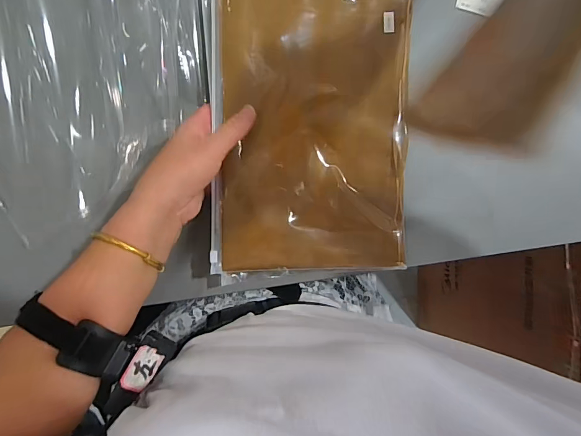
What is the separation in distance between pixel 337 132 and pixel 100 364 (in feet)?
0.981

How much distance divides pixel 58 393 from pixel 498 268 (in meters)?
0.765

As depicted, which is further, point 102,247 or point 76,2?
point 76,2

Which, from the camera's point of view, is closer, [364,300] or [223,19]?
[223,19]

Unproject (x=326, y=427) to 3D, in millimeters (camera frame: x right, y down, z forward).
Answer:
(22, 125, 212)

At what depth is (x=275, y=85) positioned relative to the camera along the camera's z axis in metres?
0.368

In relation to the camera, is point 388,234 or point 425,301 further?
point 425,301

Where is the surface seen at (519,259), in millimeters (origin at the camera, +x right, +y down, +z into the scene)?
(436, 80, 685)

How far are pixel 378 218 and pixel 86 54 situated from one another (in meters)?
0.326

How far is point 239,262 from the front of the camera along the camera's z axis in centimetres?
37.2

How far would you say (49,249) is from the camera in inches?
15.02

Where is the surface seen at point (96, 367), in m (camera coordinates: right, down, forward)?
(-0.154, 0.120, 0.292)

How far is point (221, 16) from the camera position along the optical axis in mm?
362

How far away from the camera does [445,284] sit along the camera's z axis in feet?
3.086

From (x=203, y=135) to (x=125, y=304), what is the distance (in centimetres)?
15.9

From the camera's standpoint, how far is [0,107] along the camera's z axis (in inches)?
13.70

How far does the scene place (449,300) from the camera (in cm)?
92.0

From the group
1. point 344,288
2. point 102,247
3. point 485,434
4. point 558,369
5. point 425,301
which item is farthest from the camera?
point 425,301

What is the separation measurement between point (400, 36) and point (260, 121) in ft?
0.546

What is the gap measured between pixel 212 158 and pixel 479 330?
74.3cm

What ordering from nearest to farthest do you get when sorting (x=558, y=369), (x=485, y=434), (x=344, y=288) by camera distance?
1. (x=485, y=434)
2. (x=344, y=288)
3. (x=558, y=369)

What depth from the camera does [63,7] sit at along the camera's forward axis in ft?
1.155

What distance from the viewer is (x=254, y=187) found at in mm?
371
